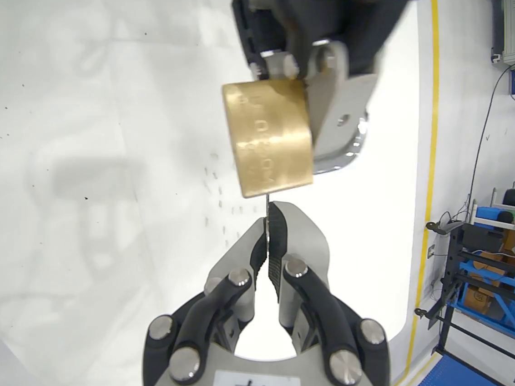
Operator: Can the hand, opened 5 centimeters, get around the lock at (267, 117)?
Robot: yes
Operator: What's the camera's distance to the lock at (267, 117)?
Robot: 8.5 centimeters
